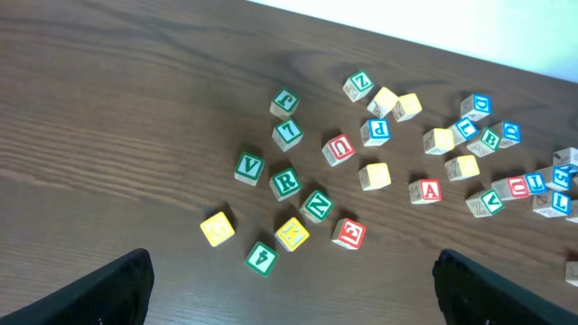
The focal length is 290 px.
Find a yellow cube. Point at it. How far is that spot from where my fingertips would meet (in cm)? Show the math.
Where the fingertips would meet: at (288, 266), depth ≈ 9.5 cm
Yellow cube: at (218, 229), depth ≈ 34.3 cm
Forward = object depth - fingertip depth = 34.3 - 9.5 = 24.8 cm
Right of the fingertips ≈ -8.4 cm
Down from the fingertips ≈ 4.5 cm
Distance = sqrt(forward^2 + right^2 + down^2) = sqrt(24.8^2 + (-8.4)^2 + 4.5^2) = 26.6 cm
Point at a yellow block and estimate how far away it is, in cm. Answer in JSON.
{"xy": [466, 161], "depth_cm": 42.6}
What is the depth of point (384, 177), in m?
0.397
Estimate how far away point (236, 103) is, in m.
0.426
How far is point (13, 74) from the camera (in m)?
0.386
